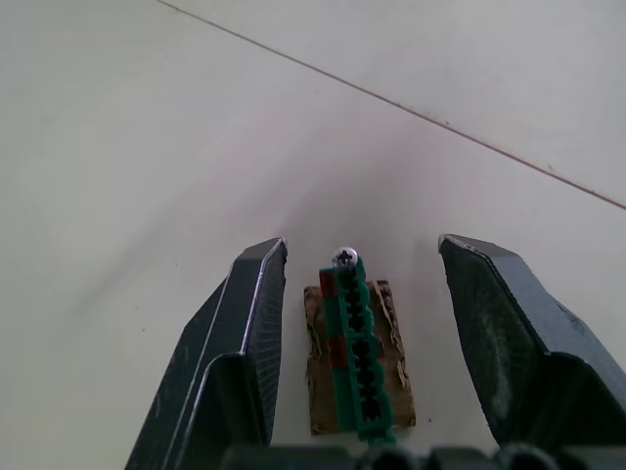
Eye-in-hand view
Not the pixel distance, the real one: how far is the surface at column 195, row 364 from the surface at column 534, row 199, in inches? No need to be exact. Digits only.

5

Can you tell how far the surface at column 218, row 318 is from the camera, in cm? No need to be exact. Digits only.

7

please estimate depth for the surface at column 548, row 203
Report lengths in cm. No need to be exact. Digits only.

12

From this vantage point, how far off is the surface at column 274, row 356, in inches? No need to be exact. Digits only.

3

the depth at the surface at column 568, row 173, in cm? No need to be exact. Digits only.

13

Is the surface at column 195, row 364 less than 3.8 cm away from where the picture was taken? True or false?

false

